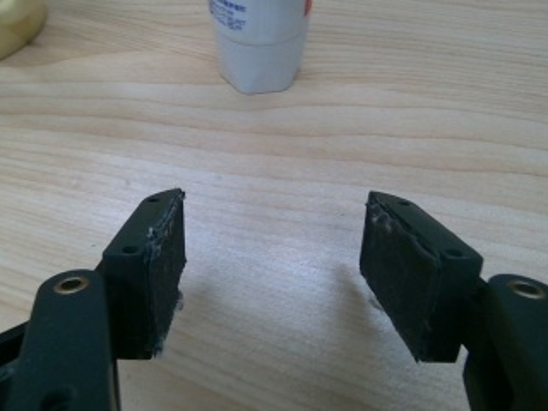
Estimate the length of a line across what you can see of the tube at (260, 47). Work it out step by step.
Actual size ≈ 3.3 cm
Edges: (218, 47), (303, 47)
Apparent size = 303 - 218 = 85 px
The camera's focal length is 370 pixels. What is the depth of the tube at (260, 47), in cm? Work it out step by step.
Depth = focal length × actual size / apparent size = 370 × 3.3 / 85 = 14.4 cm
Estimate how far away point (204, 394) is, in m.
0.101
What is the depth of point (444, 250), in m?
0.068
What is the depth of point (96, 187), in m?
0.136
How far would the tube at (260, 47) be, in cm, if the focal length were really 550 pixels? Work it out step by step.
Depth = focal length × actual size / apparent size = 550 × 3.3 / 85 = 21.4 cm
